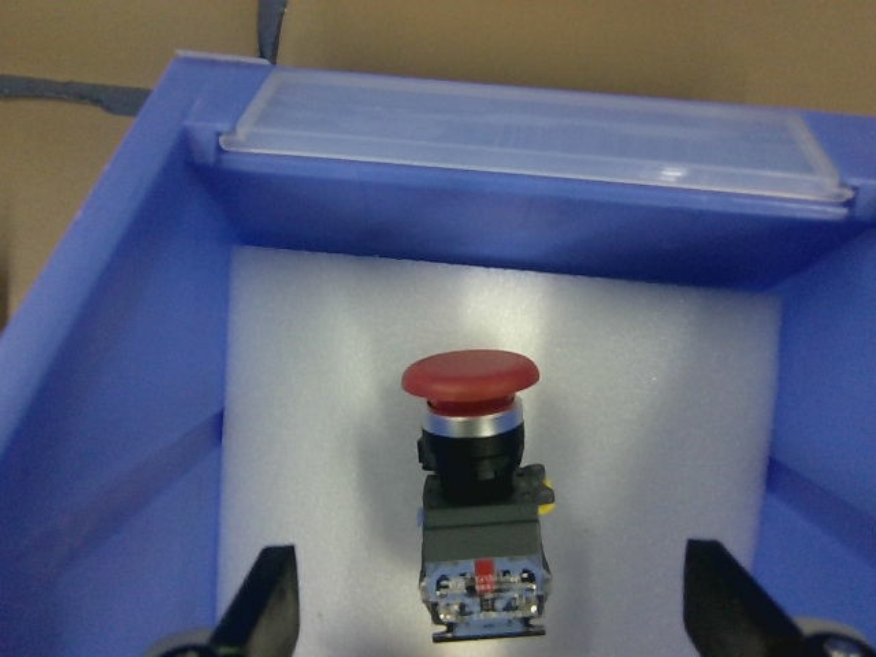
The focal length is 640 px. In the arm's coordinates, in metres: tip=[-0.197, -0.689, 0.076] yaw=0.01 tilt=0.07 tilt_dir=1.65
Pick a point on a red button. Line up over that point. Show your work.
Red button: at (472, 382)
Where the gripper would land: (484, 540)
Error right in the image ≈ -0.003 m
Error up in the image ≈ 0.043 m
Image right, in the arm's axes = (cos(yaw), sin(yaw)) = (cos(0.01), sin(0.01)) = (1.000, 0.010)
Image up, in the arm's axes = (-sin(yaw), cos(yaw)) = (-0.010, 1.000)
Move = error right · image right + error up · image up = -0.003 · (1.000, 0.010) + 0.043 · (-0.010, 1.000) = (-0.003, 0.043) m
Goal = tip + move = (-0.197, -0.689) + (-0.003, 0.043) = (-0.200, -0.646) m
Distance to move = √((-0.003)² + 0.043²) = 0.043 m
Lined up before the move (within 0.02 m)? 0.043 ≥ 0.02, so no
